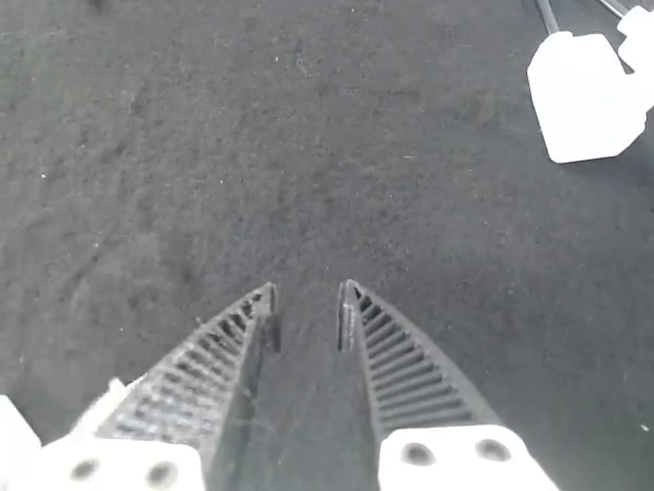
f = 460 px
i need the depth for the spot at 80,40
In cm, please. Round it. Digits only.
24
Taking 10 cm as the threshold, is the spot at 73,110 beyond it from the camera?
yes
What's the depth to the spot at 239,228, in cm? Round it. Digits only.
19
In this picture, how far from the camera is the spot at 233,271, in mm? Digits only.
189
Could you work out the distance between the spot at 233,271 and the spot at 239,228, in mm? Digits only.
19
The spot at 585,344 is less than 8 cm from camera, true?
no
